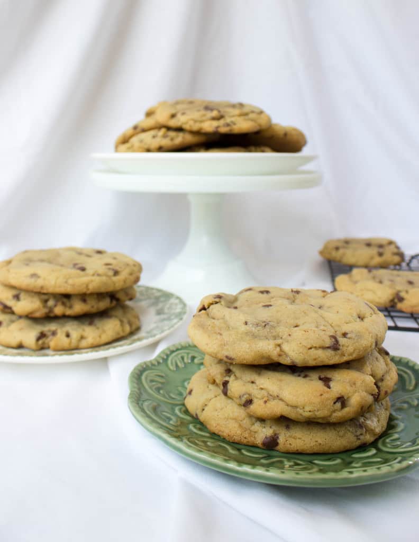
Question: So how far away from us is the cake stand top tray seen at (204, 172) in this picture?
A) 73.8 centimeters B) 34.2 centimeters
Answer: A) 73.8 centimeters

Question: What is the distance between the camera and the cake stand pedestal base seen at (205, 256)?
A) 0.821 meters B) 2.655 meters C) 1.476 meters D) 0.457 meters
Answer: A) 0.821 meters

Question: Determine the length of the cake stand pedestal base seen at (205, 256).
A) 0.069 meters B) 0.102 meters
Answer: B) 0.102 meters

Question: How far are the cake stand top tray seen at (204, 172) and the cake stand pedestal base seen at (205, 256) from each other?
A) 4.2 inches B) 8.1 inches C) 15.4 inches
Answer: A) 4.2 inches

